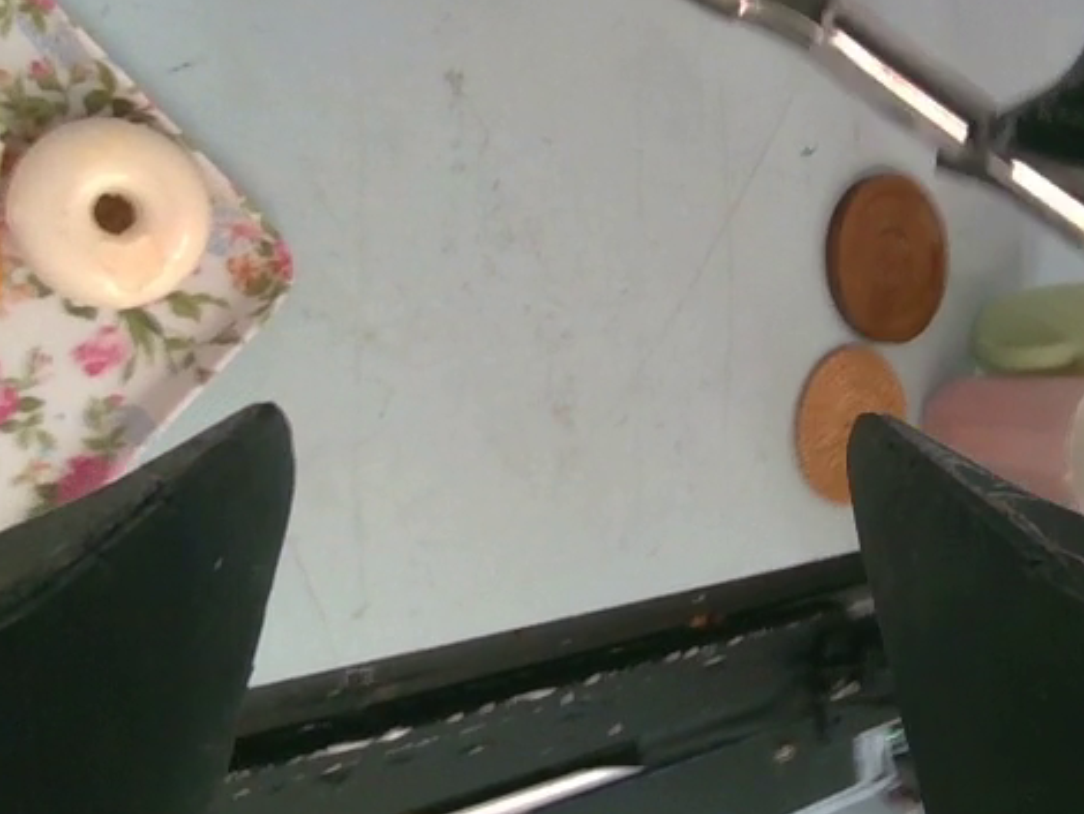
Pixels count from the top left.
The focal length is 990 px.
Q: Would the white doughnut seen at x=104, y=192 be left of centre in a horizontally flipped copy of this image?
A: no
Q: To lose sight of the white doughnut as quickly as possible by panning, which way should the camera go, right or left?
A: right
